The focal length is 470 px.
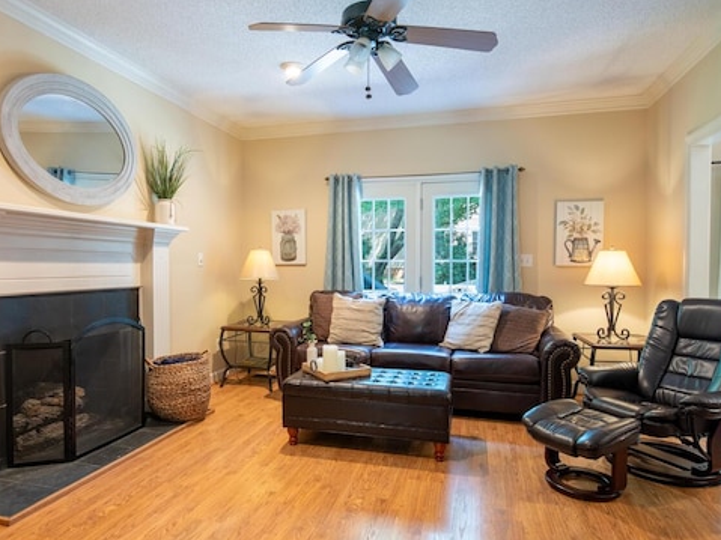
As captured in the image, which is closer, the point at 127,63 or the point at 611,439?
the point at 611,439

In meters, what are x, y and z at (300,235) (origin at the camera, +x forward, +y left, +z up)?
(5.32, 0.69, 0.39)

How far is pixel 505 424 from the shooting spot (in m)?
3.75

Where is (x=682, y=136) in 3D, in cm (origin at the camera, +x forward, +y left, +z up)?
(392, -248, 103)

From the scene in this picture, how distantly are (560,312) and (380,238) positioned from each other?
1.94m

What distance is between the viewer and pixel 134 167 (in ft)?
11.8

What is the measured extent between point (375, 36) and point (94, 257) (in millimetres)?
2344

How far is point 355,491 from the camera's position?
2.56 metres

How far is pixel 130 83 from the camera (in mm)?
3634

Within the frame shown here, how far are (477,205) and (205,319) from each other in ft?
9.82

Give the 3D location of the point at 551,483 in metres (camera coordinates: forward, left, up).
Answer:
(2.66, -1.04, -1.18)

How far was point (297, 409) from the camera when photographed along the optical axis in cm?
312

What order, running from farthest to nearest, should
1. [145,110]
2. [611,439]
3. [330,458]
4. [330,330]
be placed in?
1. [330,330]
2. [145,110]
3. [330,458]
4. [611,439]

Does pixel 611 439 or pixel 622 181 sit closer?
pixel 611 439

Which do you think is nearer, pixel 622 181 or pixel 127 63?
pixel 127 63

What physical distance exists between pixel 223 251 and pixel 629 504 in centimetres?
407

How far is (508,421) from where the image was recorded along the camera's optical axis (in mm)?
3830

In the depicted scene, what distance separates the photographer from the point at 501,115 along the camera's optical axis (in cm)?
484

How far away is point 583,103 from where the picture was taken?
15.3ft

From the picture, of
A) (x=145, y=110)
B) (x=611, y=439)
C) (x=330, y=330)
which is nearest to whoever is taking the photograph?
(x=611, y=439)

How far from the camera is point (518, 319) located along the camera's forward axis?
13.6ft

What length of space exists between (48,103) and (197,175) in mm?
1735

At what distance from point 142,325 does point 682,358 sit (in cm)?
377
